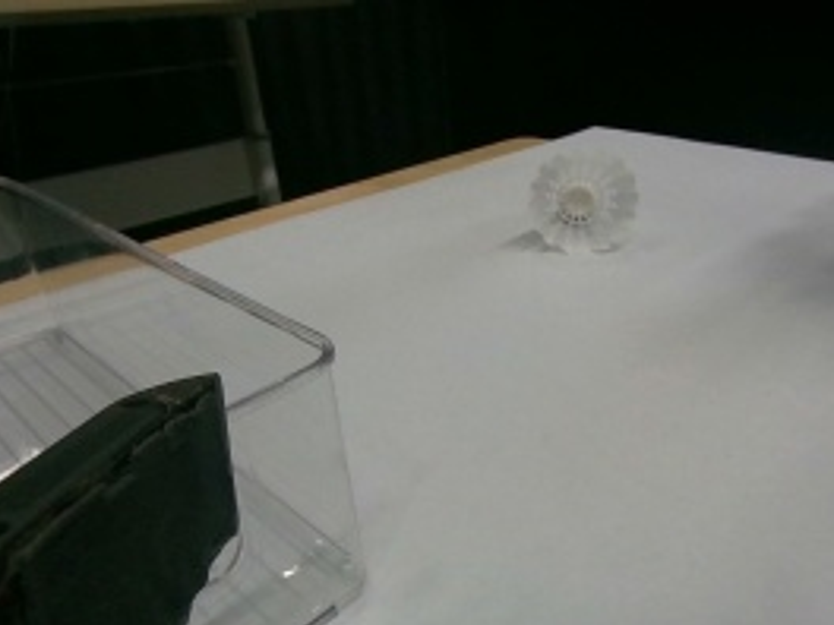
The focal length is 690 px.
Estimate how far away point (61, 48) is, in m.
1.730
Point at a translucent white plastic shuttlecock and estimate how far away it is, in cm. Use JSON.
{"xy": [582, 206], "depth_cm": 41.8}
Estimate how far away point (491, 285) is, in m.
0.380
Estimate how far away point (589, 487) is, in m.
0.237
